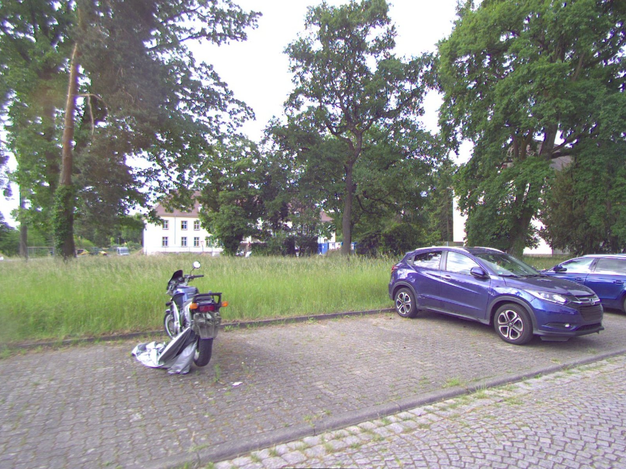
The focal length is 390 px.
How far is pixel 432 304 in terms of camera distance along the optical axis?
7949 millimetres

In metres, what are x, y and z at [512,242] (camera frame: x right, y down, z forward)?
(14.38, 0.52, 27.53)

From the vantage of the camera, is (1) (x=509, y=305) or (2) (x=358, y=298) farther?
(2) (x=358, y=298)

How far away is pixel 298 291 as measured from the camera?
9.26 metres

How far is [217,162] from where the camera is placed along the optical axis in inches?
1929

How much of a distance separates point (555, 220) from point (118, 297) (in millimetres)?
45767

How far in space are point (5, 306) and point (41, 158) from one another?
68.0ft

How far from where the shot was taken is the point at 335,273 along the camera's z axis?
1052 centimetres

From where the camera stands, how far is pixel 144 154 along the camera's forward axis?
25291 mm

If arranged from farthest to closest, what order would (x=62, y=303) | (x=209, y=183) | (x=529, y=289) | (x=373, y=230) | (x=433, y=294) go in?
(x=209, y=183), (x=373, y=230), (x=433, y=294), (x=62, y=303), (x=529, y=289)

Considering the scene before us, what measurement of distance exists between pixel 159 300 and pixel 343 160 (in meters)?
20.4

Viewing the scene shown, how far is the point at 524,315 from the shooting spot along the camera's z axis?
625 cm

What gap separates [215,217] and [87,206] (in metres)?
28.8

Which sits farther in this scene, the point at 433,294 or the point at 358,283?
the point at 358,283

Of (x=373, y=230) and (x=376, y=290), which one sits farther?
(x=373, y=230)

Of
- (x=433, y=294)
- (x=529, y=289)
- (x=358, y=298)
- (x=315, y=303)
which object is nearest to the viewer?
(x=529, y=289)

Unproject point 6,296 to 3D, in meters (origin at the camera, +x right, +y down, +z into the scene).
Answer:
(-5.50, 1.06, 7.01)

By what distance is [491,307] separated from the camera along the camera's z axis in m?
6.77

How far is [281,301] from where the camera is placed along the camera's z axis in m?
8.76

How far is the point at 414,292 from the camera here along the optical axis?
8.34 meters

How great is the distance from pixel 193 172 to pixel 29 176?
2696 cm

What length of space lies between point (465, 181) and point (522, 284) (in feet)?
88.8

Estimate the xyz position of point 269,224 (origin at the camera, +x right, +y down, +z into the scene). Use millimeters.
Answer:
(-5490, -1234, 49348)
